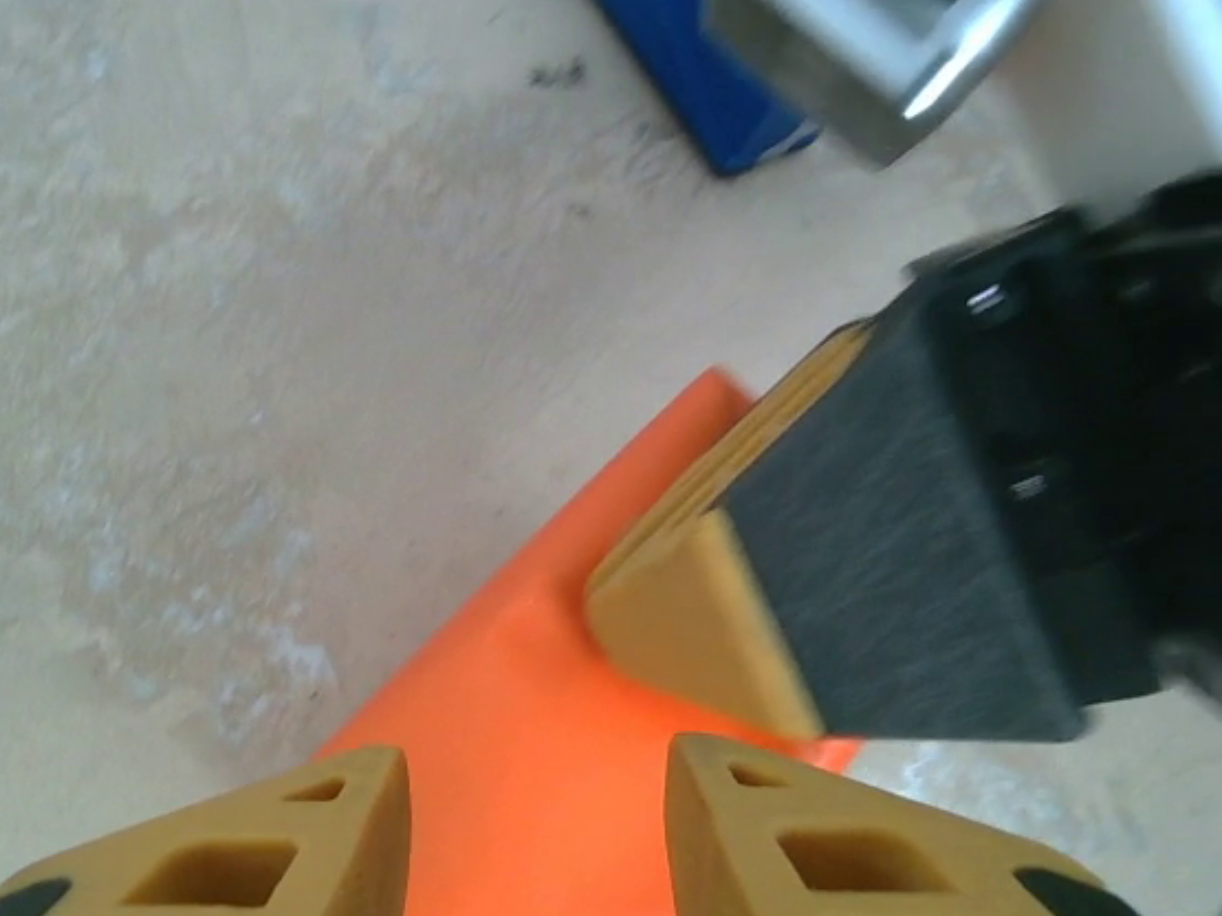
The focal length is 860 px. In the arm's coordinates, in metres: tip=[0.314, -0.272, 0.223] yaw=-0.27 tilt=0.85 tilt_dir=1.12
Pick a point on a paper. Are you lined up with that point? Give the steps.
Paper: pixel (555, 668)
Going straight down, the gripper lands at: (465, 781)
Error right in the picture ≈ 0.016 m
Error up in the picture ≈ 0.019 m
Picture right, in the arm's axes = (cos(yaw), sin(yaw)) = (cos(-0.27), sin(-0.27)) = (0.964, -0.267)
Picture up, in the arm's axes = (-sin(yaw), cos(yaw)) = (0.267, 0.964)
Move = error right × picture right + error up × picture up = 0.016 × (0.964, -0.267) + 0.019 × (0.267, 0.964) = (0.020, 0.014) m
Goal = tip + move = (0.314, -0.272) + (0.020, 0.014) = (0.334, -0.258) m
Length of the move = √(0.020² + 0.014²) = 0.024 m
Lined up (within 0.02 m)? 0.024 ≥ 0.02, so no
